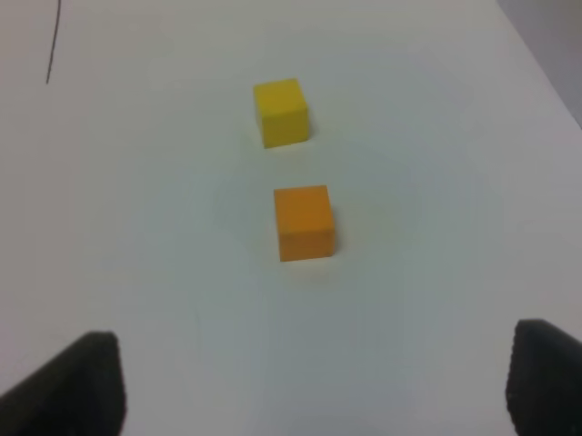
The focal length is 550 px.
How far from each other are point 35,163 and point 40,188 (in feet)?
0.098

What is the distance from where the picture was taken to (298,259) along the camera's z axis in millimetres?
415

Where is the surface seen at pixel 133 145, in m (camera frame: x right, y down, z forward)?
(-0.141, -0.064, 0.490)

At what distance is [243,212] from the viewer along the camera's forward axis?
1.460 feet

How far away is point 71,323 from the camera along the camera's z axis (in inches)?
15.05

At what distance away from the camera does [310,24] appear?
1.999 ft

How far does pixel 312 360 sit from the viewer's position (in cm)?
36.7

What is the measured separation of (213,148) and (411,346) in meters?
0.241

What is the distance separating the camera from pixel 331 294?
39.8 cm

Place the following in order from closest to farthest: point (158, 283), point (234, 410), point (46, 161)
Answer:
point (234, 410) → point (158, 283) → point (46, 161)

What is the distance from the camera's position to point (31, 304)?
0.391 metres

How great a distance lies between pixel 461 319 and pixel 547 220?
0.122 metres

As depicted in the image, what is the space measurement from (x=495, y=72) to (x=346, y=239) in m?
0.263

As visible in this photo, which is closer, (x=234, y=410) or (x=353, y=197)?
(x=234, y=410)

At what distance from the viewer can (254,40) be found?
58.9 centimetres

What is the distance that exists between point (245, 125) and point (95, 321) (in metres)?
0.220

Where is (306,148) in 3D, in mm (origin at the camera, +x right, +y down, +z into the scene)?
(12, -63, 491)

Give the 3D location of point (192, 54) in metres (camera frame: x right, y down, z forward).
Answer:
(-0.103, -0.168, 0.572)

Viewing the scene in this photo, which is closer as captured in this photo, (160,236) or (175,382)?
(175,382)

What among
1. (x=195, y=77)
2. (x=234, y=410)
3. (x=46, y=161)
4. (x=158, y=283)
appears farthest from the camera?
(x=195, y=77)

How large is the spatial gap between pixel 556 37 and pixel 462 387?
35.9 centimetres

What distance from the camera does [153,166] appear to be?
1.556 ft
